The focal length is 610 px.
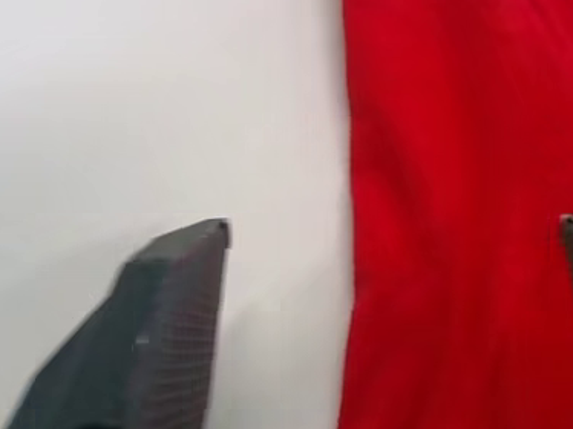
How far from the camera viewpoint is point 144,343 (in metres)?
0.07

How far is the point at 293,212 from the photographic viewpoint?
0.13 metres

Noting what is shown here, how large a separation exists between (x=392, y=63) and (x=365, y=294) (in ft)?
0.20

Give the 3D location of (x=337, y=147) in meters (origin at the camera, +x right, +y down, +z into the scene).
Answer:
(0.012, -0.016, 0.140)

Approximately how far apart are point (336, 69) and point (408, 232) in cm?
5.0

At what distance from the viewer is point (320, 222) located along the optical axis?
13.0 cm

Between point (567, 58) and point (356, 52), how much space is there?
5.2 centimetres

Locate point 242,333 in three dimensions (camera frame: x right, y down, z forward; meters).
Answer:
(-0.008, 0.022, 0.116)

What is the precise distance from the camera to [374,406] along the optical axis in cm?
10.8

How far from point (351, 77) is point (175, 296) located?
8.9 centimetres

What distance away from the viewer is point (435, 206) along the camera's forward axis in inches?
4.92

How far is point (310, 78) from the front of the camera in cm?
14.9

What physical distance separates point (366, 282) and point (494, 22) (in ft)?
0.25

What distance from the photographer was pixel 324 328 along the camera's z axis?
11.8 cm

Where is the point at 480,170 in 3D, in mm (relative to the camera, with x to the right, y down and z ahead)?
(42, -9, 128)

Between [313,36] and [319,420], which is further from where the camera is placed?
[313,36]

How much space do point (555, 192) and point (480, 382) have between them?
44 millimetres

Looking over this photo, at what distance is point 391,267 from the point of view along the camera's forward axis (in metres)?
0.12

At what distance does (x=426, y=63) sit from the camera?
0.14 m
